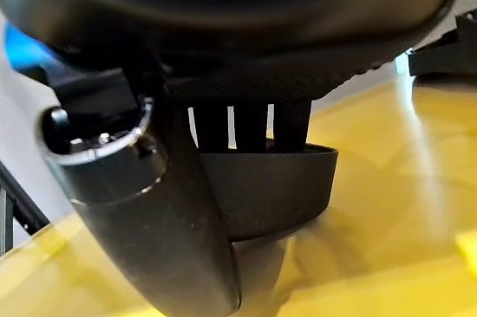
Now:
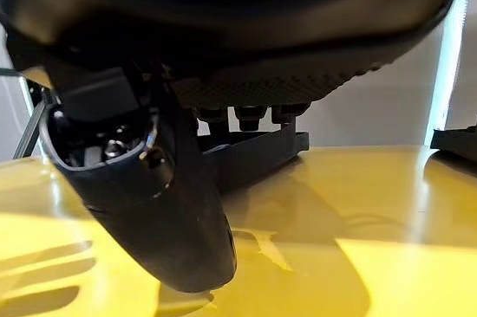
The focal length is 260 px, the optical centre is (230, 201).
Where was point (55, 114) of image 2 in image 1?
on the gripper
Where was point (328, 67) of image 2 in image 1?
on the gripper
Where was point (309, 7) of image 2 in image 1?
on the gripper
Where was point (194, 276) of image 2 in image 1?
on the gripper
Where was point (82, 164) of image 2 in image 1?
on the gripper
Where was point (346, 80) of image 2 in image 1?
on the gripper
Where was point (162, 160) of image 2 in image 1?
on the gripper
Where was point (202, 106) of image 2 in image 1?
on the gripper
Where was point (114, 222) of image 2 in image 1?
on the gripper
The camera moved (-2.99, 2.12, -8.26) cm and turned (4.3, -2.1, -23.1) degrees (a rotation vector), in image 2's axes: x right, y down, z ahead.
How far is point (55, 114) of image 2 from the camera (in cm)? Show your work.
Same point in image 1: it moves with the camera, so can't triangulate
Depth by eye ≈ 5.8 cm
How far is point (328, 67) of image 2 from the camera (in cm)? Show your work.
Same point in image 1: it moves with the camera, so can't triangulate
Depth by eye ≈ 5.9 cm
